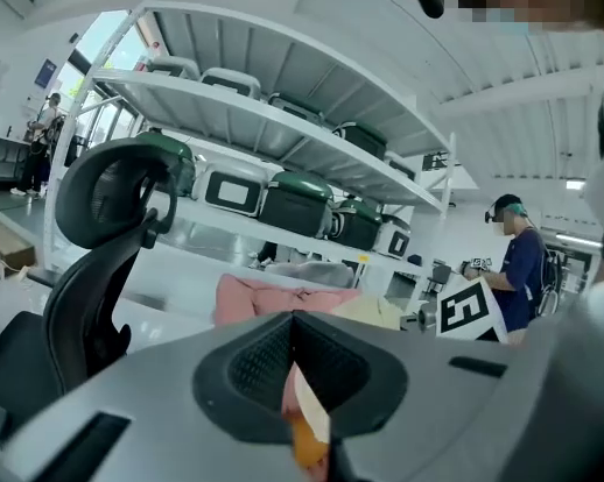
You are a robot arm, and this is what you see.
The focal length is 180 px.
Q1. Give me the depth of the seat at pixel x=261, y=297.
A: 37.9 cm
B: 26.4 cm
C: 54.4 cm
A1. C: 54.4 cm

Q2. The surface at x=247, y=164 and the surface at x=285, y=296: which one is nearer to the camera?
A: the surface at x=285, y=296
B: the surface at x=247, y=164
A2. A: the surface at x=285, y=296

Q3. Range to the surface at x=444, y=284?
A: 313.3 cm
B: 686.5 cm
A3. A: 313.3 cm

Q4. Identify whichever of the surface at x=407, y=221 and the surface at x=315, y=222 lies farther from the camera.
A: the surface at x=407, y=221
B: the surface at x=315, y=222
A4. A: the surface at x=407, y=221

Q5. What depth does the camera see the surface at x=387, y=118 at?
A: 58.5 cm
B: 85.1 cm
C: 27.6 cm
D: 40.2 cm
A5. B: 85.1 cm

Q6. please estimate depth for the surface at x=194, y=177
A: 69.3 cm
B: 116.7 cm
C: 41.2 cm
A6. A: 69.3 cm

